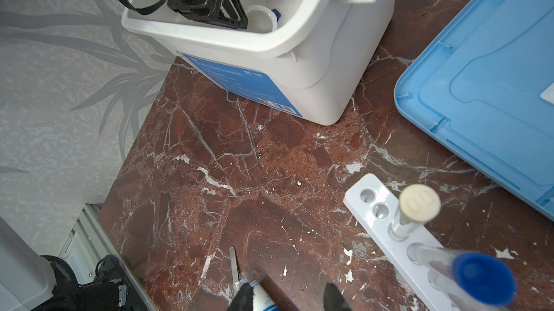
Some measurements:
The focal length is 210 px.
how much up/down does the arm need to go, in the tool frame, to face the white-capped tube near x=418, y=204 straight on
A. up: 3.7 centimetres
B. down: 3.7 centimetres
=> A. up: 3.7 centimetres
Is the white rack near x=379, y=229 less than 20 centimetres away from the gripper tips or not?
A. Yes
B. No
=> A. Yes
Operator question: is the white-capped tube near x=418, y=204 on the right of the gripper?
A. No
B. Yes
=> B. Yes
Distance from the jaw tips to the white-capped tube near x=418, y=204 along the approach axis?
=> 1.2 centimetres.
